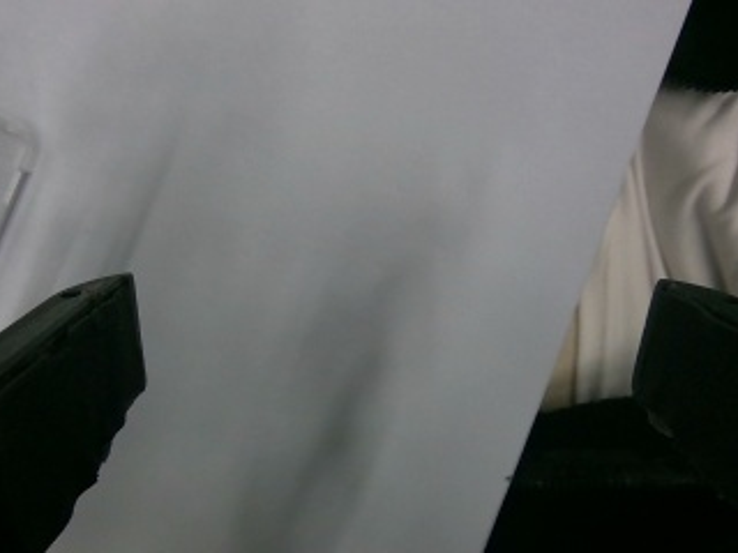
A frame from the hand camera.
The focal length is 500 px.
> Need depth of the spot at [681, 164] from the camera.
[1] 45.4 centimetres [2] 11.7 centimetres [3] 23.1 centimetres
3
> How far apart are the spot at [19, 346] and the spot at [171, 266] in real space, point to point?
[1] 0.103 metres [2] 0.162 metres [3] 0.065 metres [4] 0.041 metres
1
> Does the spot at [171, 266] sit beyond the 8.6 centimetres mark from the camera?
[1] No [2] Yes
2
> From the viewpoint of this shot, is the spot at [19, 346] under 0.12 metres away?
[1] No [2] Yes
2
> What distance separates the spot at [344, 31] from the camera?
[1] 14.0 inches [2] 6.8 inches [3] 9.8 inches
2
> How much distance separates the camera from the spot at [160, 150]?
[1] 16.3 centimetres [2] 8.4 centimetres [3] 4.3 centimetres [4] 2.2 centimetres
1
